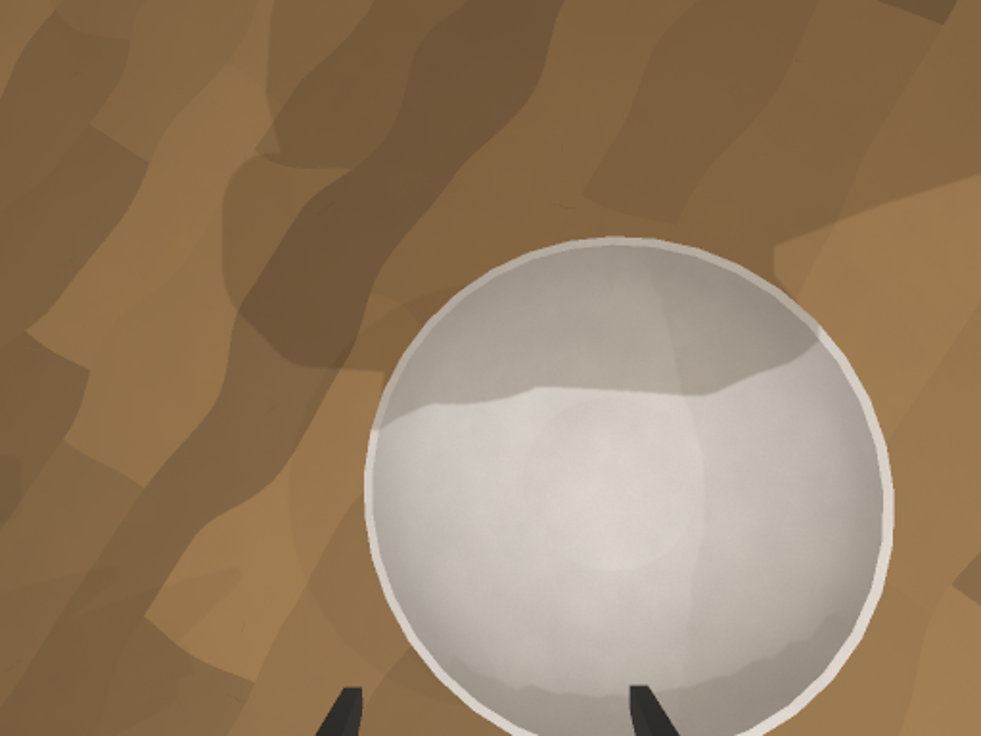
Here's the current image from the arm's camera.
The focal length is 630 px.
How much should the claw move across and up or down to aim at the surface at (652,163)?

right 2.7 inches and up 3.9 inches

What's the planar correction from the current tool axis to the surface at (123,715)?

left 6.3 inches and down 5.2 inches

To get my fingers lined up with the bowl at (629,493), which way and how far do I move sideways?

right 2.1 inches

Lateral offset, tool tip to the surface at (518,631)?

right 0.4 inches

